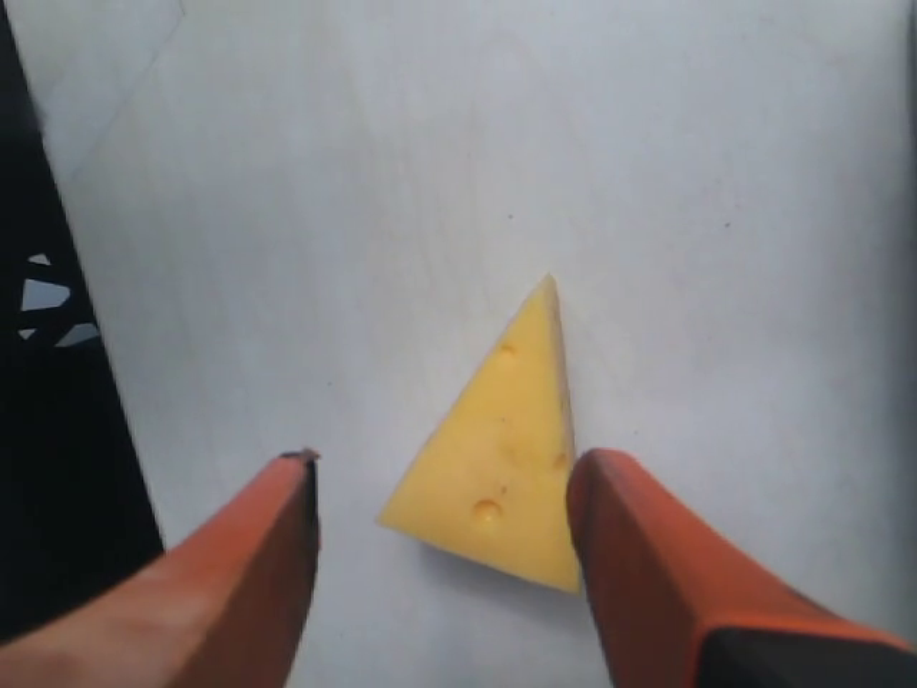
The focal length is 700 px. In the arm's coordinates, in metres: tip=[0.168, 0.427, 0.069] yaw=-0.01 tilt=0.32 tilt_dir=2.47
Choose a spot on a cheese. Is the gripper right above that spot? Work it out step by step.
Cheese: at (502, 446)
Where the gripper would land: (496, 424)
Error right in the image ≈ 0.002 m
Error up in the image ≈ -0.005 m
Image right, in the arm's axes = (cos(yaw), sin(yaw)) = (cos(-0.01), sin(-0.01)) = (1.000, -0.010)
Image up, in the arm's axes = (-sin(yaw), cos(yaw)) = (0.010, 1.000)
Move = error right × image right + error up × image up = 0.002 × (1.000, -0.010) + (-0.005) × (0.010, 1.000) = (0.002, -0.005) m
Target = tip + move = (0.168, 0.427) + (0.002, -0.005) = (0.170, 0.422) m
Distance to move = √(0.002² + (-0.005)²) = 0.005 m
Lined up (within 0.02 m)? 0.005 < 0.02, so yes
